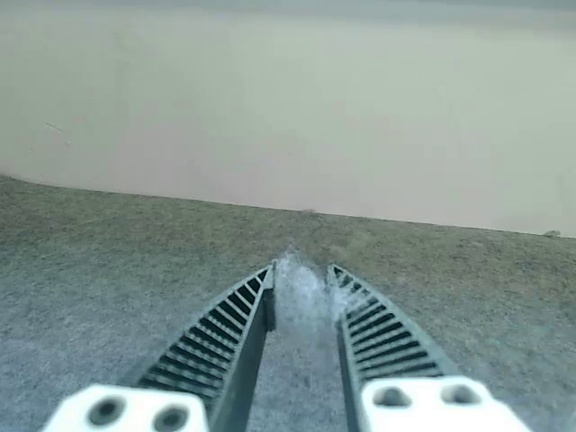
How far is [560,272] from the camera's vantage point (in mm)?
407

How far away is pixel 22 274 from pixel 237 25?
12.16 inches

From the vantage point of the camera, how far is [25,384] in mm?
263

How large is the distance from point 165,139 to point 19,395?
11.33 inches

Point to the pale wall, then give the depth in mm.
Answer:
(288,117), 430 mm

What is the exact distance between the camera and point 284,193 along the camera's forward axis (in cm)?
47.3

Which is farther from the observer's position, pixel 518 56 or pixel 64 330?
pixel 518 56

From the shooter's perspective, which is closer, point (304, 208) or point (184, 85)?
point (184, 85)

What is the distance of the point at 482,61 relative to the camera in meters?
0.383

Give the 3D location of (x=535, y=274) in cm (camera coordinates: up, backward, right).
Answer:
(-6.1, -40.1, 24.4)

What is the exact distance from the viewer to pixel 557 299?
0.368 m

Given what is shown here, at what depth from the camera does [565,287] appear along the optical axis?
0.384 metres

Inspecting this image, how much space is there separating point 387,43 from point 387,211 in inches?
7.06

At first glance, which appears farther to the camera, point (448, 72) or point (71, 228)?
point (71, 228)

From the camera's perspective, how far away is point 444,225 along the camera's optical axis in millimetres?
479

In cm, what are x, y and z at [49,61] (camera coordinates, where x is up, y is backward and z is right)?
(16.3, -44.0, -25.6)

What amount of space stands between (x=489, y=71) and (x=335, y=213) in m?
0.212

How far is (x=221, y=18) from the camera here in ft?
1.308
